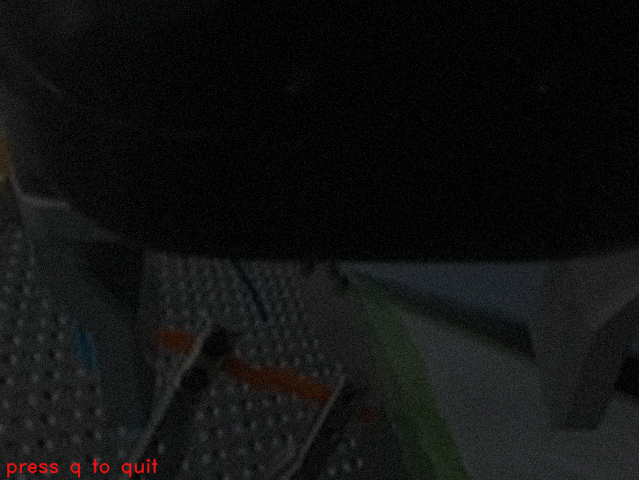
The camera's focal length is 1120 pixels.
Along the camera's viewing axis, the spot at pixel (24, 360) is 49 centimetres out.
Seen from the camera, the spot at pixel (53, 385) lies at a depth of 48 centimetres.
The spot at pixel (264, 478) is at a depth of 49 centimetres.
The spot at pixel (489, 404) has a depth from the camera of 75 centimetres.
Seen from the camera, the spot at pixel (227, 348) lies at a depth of 18 centimetres.
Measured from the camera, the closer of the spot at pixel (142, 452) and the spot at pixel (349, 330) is the spot at pixel (142, 452).
